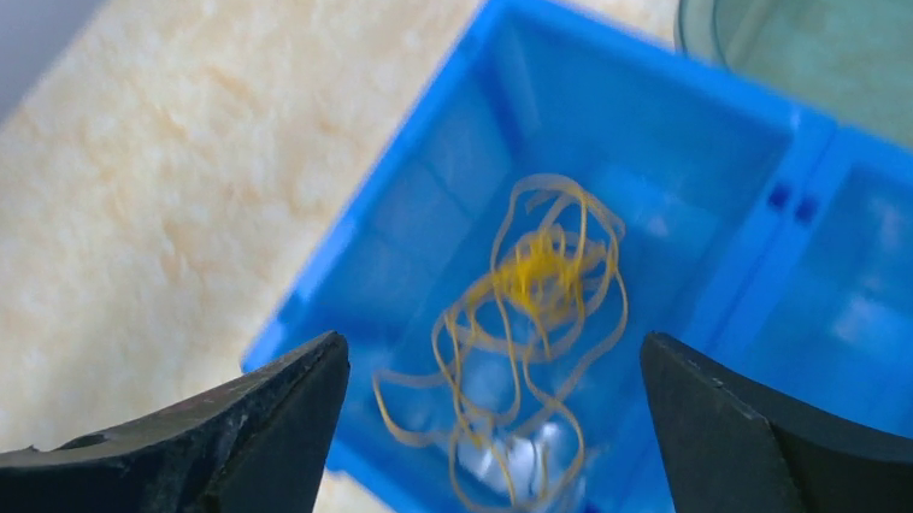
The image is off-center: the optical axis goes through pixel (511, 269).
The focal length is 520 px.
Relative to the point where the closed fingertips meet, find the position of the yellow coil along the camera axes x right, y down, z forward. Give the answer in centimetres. 2.7, -1.6, 15.6
